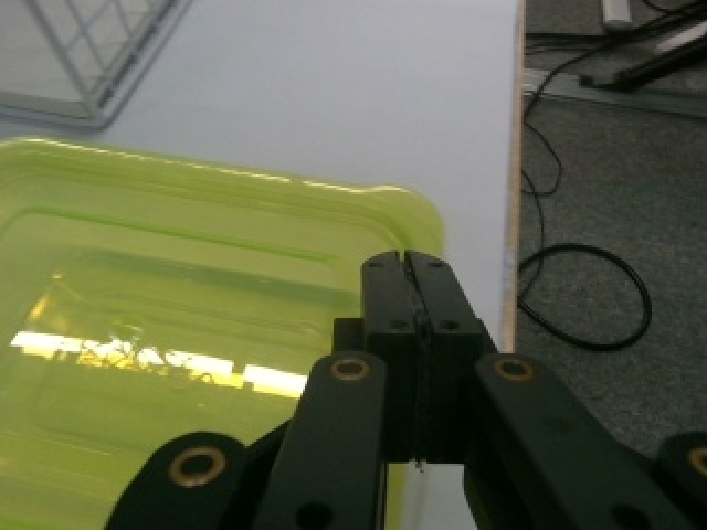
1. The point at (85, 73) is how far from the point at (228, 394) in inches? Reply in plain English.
Roughly 7 inches.
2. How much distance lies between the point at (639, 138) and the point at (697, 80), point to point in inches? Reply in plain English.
Straight line: 10 inches.
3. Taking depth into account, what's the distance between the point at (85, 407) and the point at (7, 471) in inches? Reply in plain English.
I'd say 1 inch.
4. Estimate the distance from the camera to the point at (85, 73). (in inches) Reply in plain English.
I'd estimate 9 inches.
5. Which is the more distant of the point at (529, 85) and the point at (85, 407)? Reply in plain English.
The point at (529, 85) is the more distant one.
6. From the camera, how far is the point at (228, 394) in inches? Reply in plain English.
Estimated at 6 inches.
